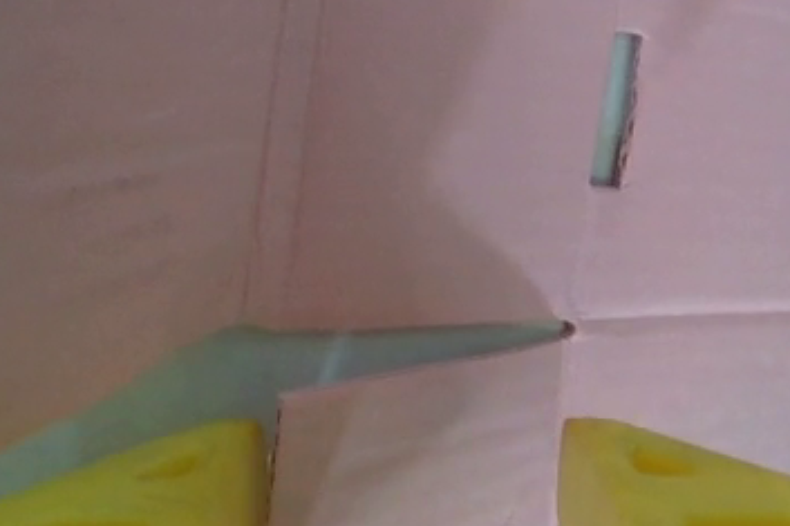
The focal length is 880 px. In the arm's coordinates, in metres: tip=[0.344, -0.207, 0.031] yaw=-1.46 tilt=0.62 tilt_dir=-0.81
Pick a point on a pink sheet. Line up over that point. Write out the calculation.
Pink sheet: at (777, 43)
Going straight down, the gripper lands at: (366, 430)
Error right in the image ≈ 0.065 m
Error up in the image ≈ 0.045 m
Image right, in the arm's axes = (cos(yaw), sin(yaw)) = (cos(-1.46), sin(-1.46)) = (0.111, -0.994)
Image up, in the arm's axes = (-sin(yaw), cos(yaw)) = (0.994, 0.111)
Move = error right · image right + error up · image up = 0.065 · (0.111, -0.994) + 0.045 · (0.994, 0.111) = (0.052, -0.060) m
Goal = tip + move = (0.344, -0.207) + (0.052, -0.060) = (0.396, -0.267) m
Length of the move = √(0.052² + (-0.060)²) = 0.079 m
Lined up to begin with (within 0.02 m)? 0.079 ≥ 0.02, so no
